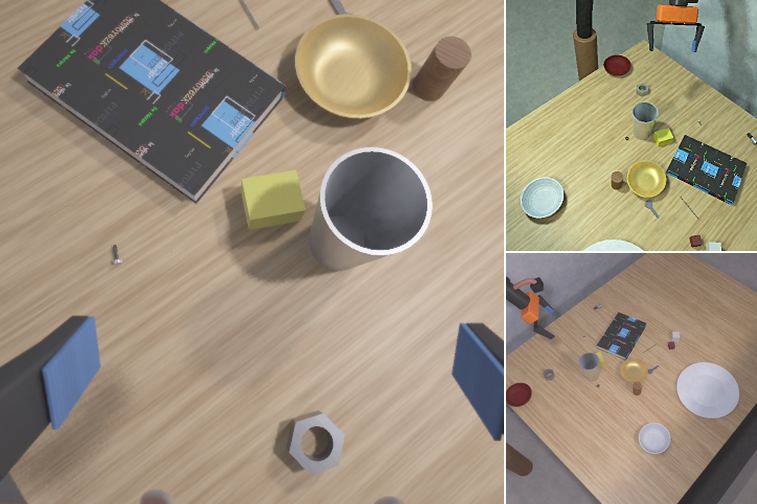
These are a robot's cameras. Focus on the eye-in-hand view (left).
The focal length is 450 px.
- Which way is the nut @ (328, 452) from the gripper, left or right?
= right
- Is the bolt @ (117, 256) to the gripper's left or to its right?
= left
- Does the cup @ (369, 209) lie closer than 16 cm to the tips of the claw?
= nope
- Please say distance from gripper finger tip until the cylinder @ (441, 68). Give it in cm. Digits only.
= 35.1
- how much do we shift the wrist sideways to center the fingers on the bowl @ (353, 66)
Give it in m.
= 0.073 to the right
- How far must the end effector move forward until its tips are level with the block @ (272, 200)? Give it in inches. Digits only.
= 9.6
